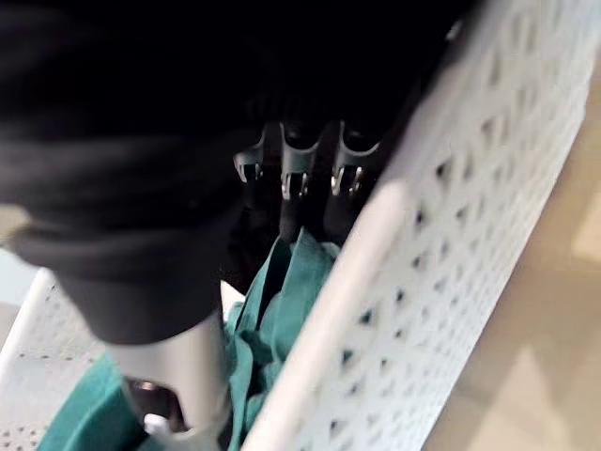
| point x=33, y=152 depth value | 4.2 cm |
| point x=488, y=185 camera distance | 8.2 cm |
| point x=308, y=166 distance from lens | 12.1 cm |
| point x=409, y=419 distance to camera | 10.7 cm |
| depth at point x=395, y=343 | 8.0 cm |
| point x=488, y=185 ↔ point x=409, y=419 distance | 8.8 cm |
